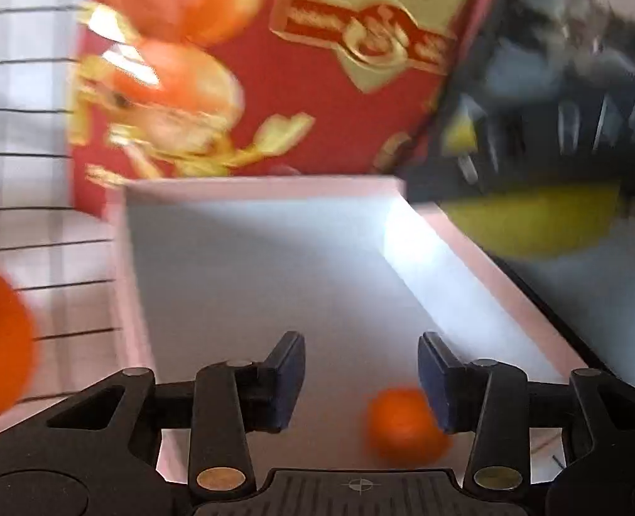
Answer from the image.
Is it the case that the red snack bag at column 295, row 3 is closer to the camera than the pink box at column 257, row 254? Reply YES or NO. YES
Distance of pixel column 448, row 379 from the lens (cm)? 10.6
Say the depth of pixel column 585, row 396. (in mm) 78
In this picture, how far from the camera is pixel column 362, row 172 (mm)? 302
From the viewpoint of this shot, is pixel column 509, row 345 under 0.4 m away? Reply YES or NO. YES
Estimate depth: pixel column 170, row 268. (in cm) 27.1
